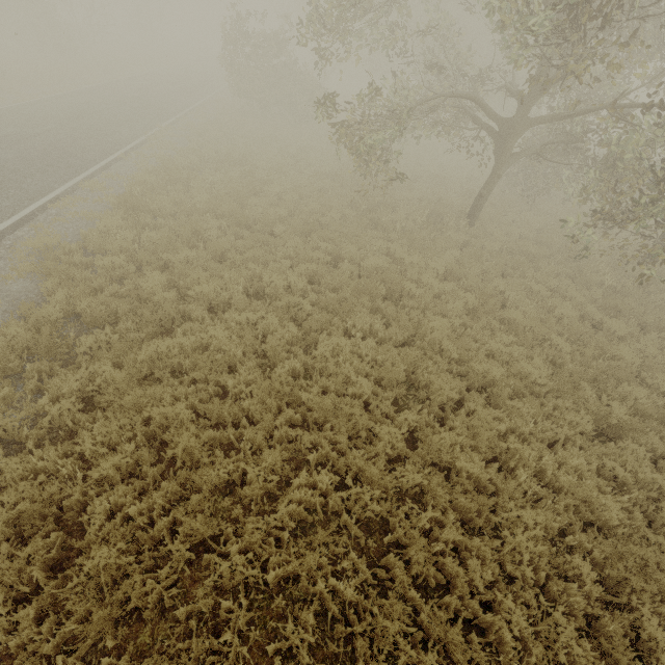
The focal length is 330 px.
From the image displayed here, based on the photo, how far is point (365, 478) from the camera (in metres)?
5.10

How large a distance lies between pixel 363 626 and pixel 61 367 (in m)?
6.35

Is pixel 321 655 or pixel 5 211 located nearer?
pixel 321 655

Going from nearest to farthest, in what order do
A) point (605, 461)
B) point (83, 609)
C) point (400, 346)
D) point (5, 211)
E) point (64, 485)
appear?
1. point (83, 609)
2. point (64, 485)
3. point (605, 461)
4. point (400, 346)
5. point (5, 211)

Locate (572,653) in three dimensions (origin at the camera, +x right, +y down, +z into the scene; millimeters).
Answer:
(2832, 3790, 3932)

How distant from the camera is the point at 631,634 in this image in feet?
13.7

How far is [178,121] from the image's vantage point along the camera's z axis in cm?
1967

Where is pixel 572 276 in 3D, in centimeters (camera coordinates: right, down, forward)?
(829, -193, 1152)

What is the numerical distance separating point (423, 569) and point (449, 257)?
8581 millimetres

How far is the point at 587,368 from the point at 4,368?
11659 mm

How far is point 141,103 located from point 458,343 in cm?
2466

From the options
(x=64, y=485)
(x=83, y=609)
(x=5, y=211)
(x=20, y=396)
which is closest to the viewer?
(x=83, y=609)

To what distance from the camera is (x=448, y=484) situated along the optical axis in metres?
5.17

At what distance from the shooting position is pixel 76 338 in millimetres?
6582

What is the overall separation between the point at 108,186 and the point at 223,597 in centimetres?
1325

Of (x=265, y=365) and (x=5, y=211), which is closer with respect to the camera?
(x=265, y=365)

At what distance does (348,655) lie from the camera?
3846mm

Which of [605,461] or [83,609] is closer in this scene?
[83,609]

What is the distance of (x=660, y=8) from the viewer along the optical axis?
9.73 meters

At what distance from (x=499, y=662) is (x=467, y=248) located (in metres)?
11.3

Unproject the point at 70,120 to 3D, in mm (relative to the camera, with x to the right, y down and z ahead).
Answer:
(-12687, -10275, 16078)

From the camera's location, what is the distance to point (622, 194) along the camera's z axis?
905 cm

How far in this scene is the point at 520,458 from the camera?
19.9ft
